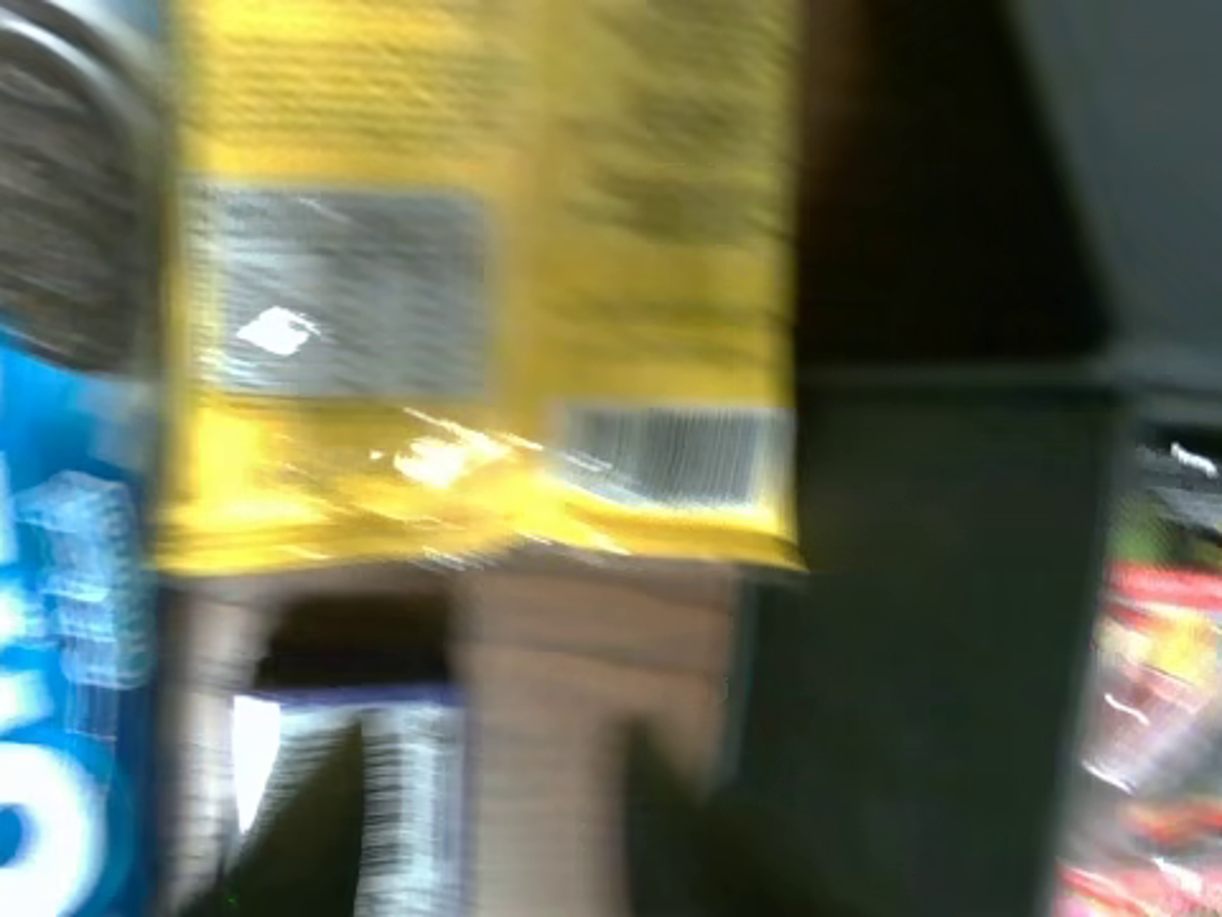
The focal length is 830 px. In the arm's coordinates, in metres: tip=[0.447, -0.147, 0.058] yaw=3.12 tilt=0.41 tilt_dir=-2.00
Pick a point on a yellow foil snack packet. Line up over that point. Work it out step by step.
Yellow foil snack packet: at (479, 271)
Where the gripper would land: (426, 608)
Error right in the image ≈ 0.006 m
Error up in the image ≈ 0.059 m
Image right, in the arm's axes = (cos(yaw), sin(yaw)) = (cos(3.12), sin(3.12)) = (-1.000, 0.022)
Image up, in the arm's axes = (-sin(yaw), cos(yaw)) = (-0.022, -1.000)
Move = error right × image right + error up × image up = 0.006 × (-1.000, 0.022) + 0.059 × (-0.022, -1.000) = (-0.007, -0.059) m
New position = tip + move = (0.447, -0.147) + (-0.007, -0.059) = (0.440, -0.206) m
Length of the move = √((-0.007)² + (-0.059)²) = 0.059 m
Lined up before the move (within 0.02 m)? 0.059 ≥ 0.02, so no
